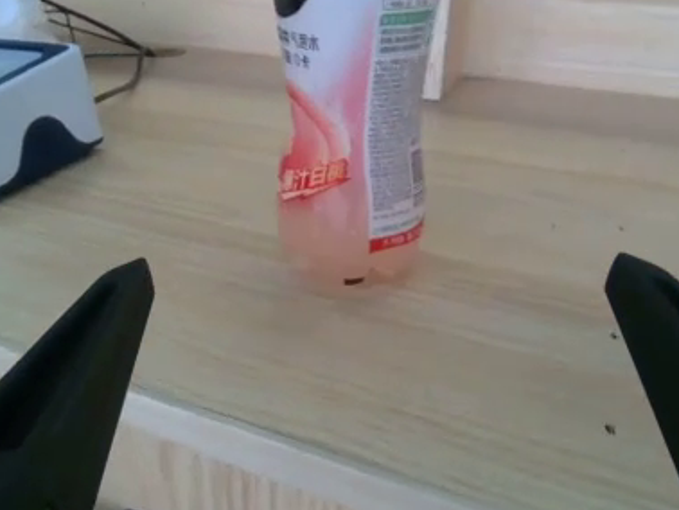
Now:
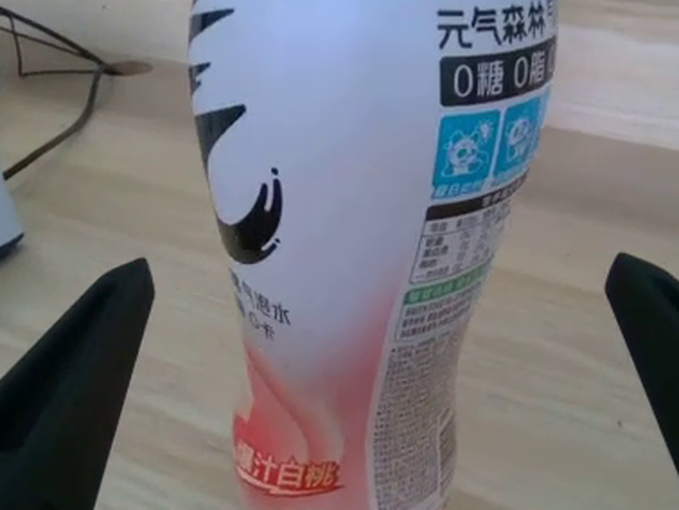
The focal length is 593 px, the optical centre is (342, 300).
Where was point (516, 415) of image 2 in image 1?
[473, 222]
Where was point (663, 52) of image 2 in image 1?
[595, 7]
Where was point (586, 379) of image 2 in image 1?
[526, 205]
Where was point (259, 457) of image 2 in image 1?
[298, 172]
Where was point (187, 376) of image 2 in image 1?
[236, 207]
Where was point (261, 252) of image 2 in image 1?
out of view
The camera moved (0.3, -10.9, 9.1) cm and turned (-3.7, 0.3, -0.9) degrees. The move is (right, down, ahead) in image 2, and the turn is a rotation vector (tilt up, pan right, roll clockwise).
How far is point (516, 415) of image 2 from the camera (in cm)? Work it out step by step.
In image 1: (473, 222)
Lens distortion: small
Without the rotation = (473, 222) rotated by (3.7, -0.3, 0.9) degrees = (473, 185)
Shift in y = 185 - 415 = -230 px
Pixels from centre = 185 - 300 = -115 px
Depth = (focal length * move down - pixels from centre * move ahead) / shift = (593 * (-10.9) - (-115) * 9.1) / (-230) = (-6463.7 - (-1046.5)) / (-230) = -5417.2 / (-230) = 23.6 cm
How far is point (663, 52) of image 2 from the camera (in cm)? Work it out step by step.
In image 1: (595, 7)
Lens distortion: small
Without the rotation = (595, 7) rotated by (3.7, -0.3, 0.9) degrees = (605, -37)
Shift in y = -37 - 52 = -89 px
Pixels from centre = -37 - 300 = -337 px
Depth = (focal length * move down - pixels from centre * move ahead) / shift = (593 * (-10.9) - (-337) * 9.1) / (-89) = (-6463.7 - (-3066.7)) / (-89) = -3397 / (-89) = 38.2 cm
